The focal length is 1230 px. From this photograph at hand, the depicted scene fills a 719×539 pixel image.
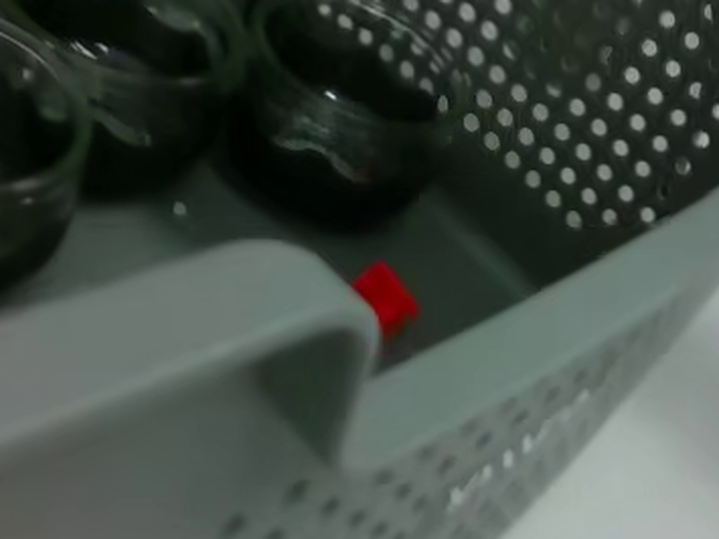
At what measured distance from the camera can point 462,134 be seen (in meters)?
0.431

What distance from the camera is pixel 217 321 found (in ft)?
0.289

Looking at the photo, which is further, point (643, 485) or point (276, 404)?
point (643, 485)

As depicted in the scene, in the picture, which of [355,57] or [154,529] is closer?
[154,529]

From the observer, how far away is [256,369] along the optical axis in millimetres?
111

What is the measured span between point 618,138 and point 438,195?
76mm

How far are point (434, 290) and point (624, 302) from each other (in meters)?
0.240

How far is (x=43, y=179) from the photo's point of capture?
1.011 feet

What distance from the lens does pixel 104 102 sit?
1.168ft

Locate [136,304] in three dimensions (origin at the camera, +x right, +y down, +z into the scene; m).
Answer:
(-0.015, 0.002, 0.086)

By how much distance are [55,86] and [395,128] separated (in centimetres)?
10.5

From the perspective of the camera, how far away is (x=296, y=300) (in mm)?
93

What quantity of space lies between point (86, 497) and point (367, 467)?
0.035 m

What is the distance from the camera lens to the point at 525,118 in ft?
1.354

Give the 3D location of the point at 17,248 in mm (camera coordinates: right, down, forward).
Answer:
(-86, -5, 316)

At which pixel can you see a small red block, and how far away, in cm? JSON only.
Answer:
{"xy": [389, 294], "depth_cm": 37.7}

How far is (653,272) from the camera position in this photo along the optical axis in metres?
0.181

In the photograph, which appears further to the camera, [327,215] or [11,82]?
[327,215]
